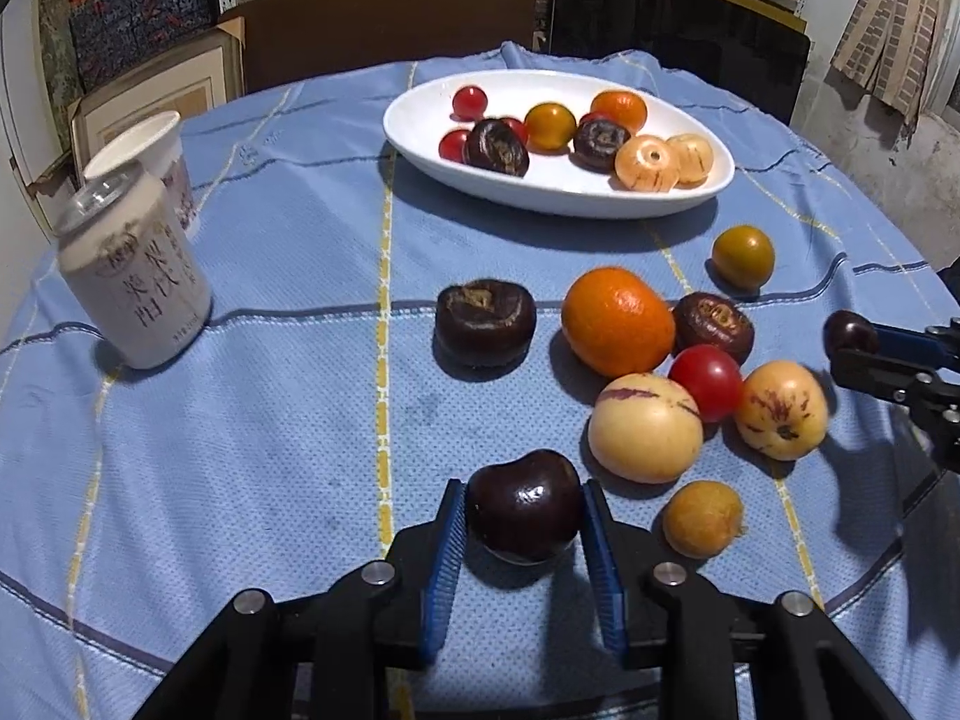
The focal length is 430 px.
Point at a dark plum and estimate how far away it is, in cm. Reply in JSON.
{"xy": [524, 506], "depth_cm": 10.8}
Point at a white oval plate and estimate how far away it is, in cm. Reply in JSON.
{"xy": [416, 130], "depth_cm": 27.2}
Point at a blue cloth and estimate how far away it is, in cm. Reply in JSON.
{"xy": [250, 379], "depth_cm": 16.1}
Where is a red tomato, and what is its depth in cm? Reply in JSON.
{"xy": [704, 382], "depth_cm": 15.1}
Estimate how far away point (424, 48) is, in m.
0.901
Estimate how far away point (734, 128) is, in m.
0.398
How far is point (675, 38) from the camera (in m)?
0.936
